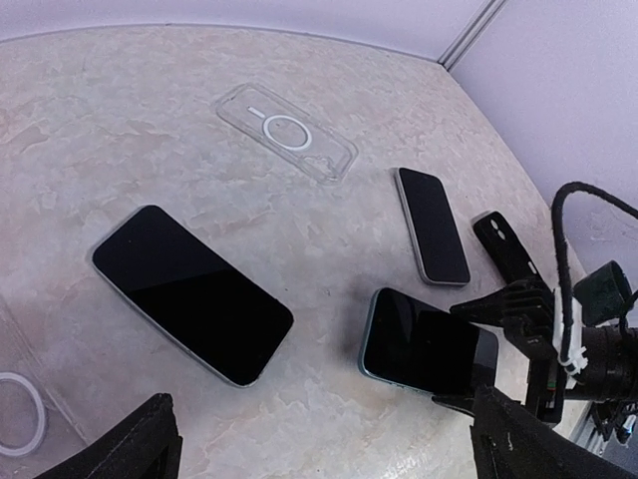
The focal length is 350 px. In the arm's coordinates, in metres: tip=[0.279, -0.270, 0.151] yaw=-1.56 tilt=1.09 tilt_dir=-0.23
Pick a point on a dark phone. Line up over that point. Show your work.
Dark phone: at (422, 348)
Spot straight below the gripper: (232, 429)
Error right in the image ≈ 0.136 m
Error up in the image ≈ 0.062 m
Image right, in the arm's axes = (cos(yaw), sin(yaw)) = (cos(-1.56), sin(-1.56)) = (0.011, -1.000)
Image up, in the arm's axes = (-sin(yaw), cos(yaw)) = (1.000, 0.011)
Move = error right · image right + error up · image up = 0.136 · (0.011, -1.000) + 0.062 · (1.000, 0.011) = (0.063, -0.135) m
Goal = tip + move = (0.279, -0.270) + (0.063, -0.135) = (0.342, -0.405) m
Distance to move = √(0.063² + (-0.135)²) = 0.149 m
Lined up before moving (within 0.02 m)? 0.149 ≥ 0.02, so no
